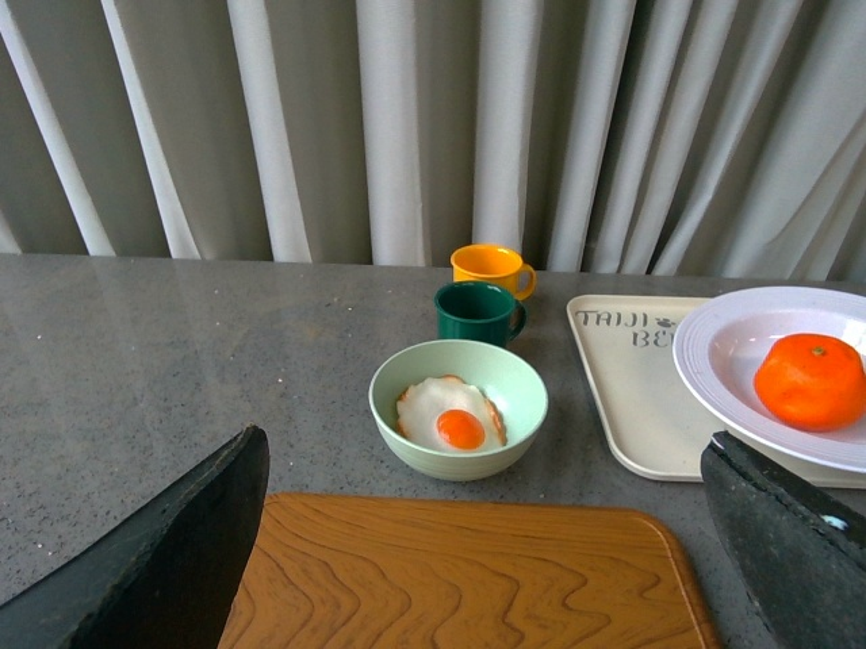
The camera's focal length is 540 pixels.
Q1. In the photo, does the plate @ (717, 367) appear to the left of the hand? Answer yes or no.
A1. No.

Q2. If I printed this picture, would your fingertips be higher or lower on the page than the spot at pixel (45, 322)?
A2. Lower.

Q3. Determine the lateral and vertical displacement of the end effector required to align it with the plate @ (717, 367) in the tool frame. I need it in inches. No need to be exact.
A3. 10 inches right; 8 inches down.

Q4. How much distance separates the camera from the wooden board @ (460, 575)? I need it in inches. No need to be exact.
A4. 12 inches.

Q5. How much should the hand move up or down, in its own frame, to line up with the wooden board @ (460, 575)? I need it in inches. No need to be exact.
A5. 8 inches down.

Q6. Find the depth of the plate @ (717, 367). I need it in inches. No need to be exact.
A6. 19 inches.

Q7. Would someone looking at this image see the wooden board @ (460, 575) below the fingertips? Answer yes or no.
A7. Yes.

